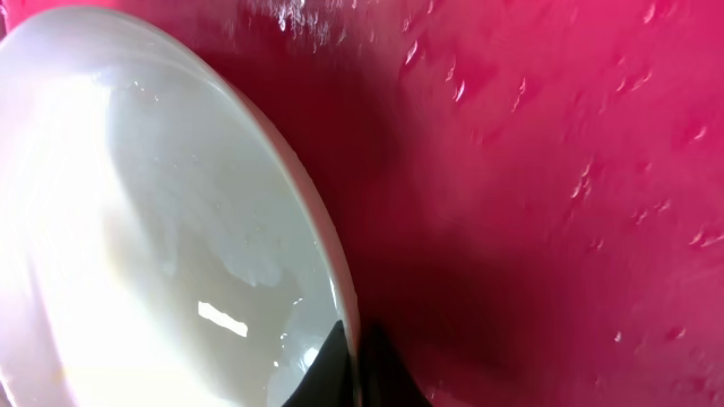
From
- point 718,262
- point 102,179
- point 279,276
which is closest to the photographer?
point 718,262

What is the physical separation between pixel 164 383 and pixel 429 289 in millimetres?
121

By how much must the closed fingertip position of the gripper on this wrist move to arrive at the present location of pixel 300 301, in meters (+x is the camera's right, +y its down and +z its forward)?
(-0.017, -0.006, 0.012)

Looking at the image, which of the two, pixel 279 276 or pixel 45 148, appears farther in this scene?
pixel 45 148

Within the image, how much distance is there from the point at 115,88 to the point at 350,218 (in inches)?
4.01

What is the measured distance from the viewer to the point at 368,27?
0.081 m

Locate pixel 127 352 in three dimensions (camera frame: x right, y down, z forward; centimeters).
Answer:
(-9.8, 6.3, 15.3)

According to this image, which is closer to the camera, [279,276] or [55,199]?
[279,276]

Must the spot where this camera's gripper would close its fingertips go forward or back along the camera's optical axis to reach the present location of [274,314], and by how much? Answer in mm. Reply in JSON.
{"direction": "forward", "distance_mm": 18}

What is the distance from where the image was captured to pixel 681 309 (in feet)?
0.205

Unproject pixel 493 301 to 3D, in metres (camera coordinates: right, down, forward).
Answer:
(0.029, 0.021, 0.078)

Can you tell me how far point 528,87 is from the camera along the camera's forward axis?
6.7cm

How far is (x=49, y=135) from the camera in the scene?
0.148 metres

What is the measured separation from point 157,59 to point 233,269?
7.2 cm

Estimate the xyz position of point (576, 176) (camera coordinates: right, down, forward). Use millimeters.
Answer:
(40, -5, 66)

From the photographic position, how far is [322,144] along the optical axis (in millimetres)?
92

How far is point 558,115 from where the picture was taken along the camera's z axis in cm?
6.6

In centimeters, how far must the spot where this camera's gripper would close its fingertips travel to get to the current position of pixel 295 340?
2.5

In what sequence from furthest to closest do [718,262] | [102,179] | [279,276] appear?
[102,179] > [279,276] > [718,262]

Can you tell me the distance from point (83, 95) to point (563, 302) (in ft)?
0.552

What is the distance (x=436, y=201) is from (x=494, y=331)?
0.031 m

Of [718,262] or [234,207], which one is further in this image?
[234,207]

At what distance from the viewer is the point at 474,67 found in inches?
2.81

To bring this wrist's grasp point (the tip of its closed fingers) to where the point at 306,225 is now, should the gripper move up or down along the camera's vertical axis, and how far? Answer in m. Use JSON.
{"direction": "up", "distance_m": 0.028}

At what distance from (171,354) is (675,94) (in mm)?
165

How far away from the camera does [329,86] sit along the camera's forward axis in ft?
0.289

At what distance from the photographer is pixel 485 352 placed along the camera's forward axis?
8.1 centimetres
